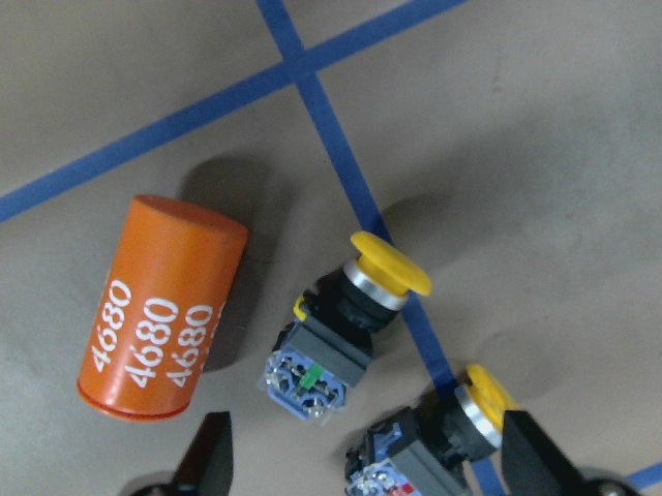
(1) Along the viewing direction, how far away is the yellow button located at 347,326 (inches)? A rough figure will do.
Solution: I'd say 7 inches.
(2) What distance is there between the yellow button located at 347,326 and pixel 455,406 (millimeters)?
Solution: Roughly 57 millimeters.
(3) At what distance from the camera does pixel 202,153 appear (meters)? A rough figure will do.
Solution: That's 0.21 meters.
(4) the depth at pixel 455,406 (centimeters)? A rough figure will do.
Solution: I'd estimate 20 centimeters.
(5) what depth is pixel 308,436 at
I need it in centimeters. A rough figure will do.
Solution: I'd say 23 centimeters.
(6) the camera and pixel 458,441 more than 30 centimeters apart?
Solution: No.
